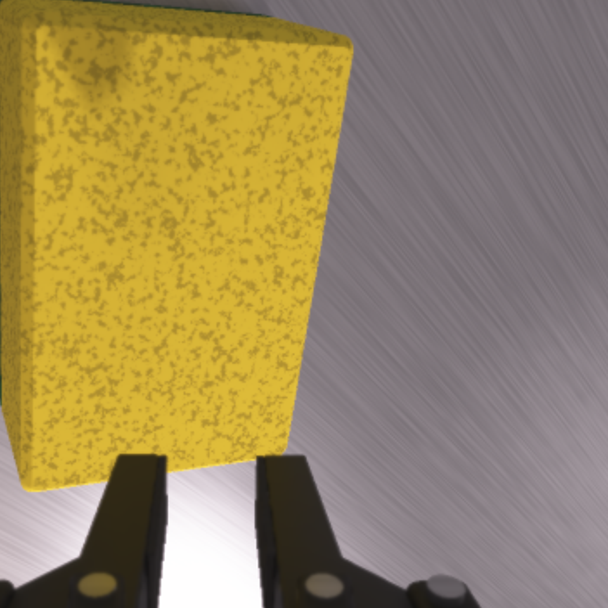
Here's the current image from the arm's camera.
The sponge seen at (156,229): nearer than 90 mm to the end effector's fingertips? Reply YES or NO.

YES

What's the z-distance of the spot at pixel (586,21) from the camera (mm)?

about 212 mm

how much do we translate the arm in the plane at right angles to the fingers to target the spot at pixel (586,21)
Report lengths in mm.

101 mm to the right, 81 mm up

